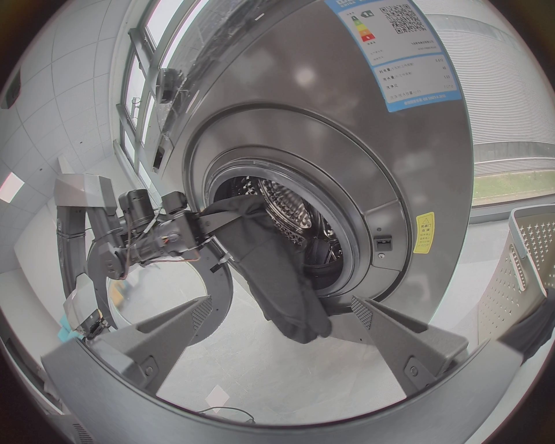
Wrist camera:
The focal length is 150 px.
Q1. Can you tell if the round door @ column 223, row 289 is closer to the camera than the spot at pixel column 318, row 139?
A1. No

